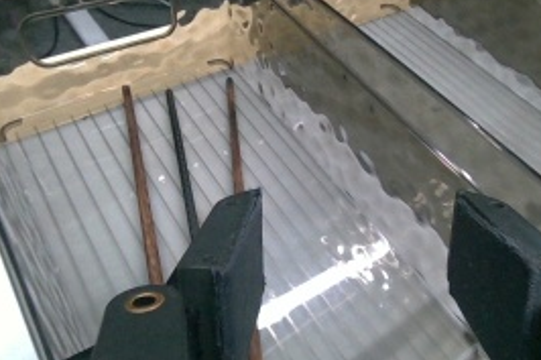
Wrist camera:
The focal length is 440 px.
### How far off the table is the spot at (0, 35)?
roughly 2.2 inches

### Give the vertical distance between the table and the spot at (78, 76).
roughly 0.8 inches

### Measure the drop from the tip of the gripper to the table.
roughly 4.4 inches

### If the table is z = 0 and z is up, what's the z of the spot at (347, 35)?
roughly 2.8 inches

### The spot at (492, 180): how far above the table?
roughly 2.4 inches

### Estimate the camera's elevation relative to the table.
roughly 8.0 inches

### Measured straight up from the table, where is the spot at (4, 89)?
roughly 1.0 inches

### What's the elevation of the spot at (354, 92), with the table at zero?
roughly 2.7 inches

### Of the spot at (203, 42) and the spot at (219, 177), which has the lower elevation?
the spot at (219, 177)

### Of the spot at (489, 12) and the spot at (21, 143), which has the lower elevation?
the spot at (21, 143)

